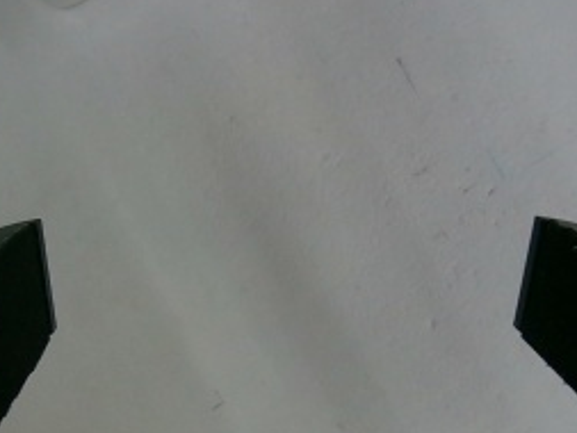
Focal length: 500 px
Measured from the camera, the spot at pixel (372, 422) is 21.9 cm away.
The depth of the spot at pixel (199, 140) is 19.7 cm.
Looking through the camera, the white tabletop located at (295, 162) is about 20.3 cm away.
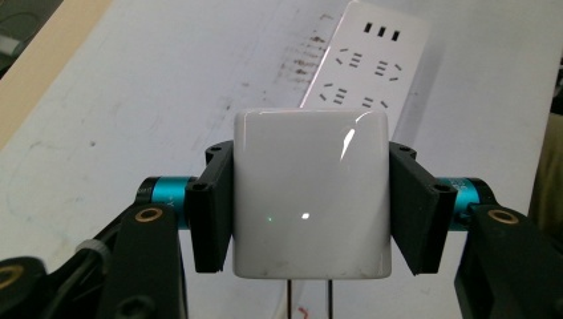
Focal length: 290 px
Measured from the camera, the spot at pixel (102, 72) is 33.2 cm away.
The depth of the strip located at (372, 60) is 27.5 cm.
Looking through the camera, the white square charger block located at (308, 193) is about 8.8 cm away.
